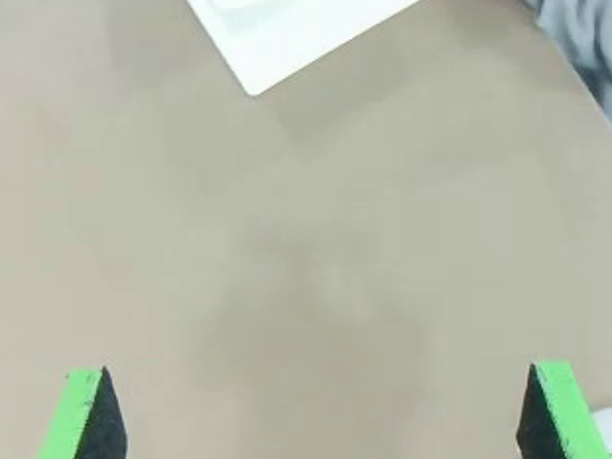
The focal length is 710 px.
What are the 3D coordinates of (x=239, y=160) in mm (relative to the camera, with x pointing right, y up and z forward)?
(-53, 53, 557)

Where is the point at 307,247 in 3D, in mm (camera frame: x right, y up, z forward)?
(1, -14, 546)

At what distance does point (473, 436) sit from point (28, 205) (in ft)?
1.298

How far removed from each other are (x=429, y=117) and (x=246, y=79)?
150mm

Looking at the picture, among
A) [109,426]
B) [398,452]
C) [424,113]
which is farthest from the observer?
[424,113]

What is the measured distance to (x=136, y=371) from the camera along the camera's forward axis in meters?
0.535

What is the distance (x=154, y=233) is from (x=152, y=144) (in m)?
0.071

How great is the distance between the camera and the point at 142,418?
0.529 meters

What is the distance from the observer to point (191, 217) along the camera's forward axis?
55.1 cm

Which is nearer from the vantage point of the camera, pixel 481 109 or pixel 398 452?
pixel 398 452

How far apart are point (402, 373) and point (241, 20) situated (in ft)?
1.018

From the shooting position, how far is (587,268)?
1.772ft

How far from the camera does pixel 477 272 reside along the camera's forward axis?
54.1 cm

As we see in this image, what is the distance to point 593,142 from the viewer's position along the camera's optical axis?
555mm

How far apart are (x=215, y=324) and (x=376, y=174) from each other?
0.169 metres

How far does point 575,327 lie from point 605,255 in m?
0.065

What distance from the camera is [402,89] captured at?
22.20 inches

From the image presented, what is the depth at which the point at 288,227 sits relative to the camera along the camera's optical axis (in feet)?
1.801

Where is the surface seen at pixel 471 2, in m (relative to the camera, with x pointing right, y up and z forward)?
(0.138, 0.192, 0.575)

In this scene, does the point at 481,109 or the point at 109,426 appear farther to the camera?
the point at 481,109

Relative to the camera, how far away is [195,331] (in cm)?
53.8

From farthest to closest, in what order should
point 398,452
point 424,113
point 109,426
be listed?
point 424,113, point 398,452, point 109,426
